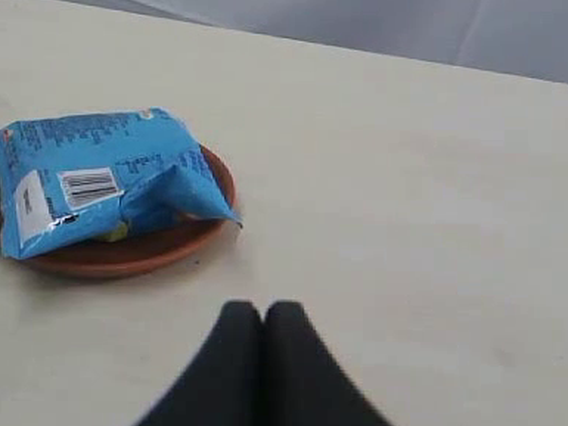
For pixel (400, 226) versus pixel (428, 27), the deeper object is pixel (428, 27).
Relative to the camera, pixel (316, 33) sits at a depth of 91.8 cm.
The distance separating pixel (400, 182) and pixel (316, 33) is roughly 46.0 cm.
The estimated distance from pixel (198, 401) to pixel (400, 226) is 39.2 cm.
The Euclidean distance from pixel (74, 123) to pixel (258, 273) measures 14.2 cm.
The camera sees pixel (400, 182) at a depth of 51.0 cm.
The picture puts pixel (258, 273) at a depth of 41.0 cm.
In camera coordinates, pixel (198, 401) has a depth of 8.4 cm.
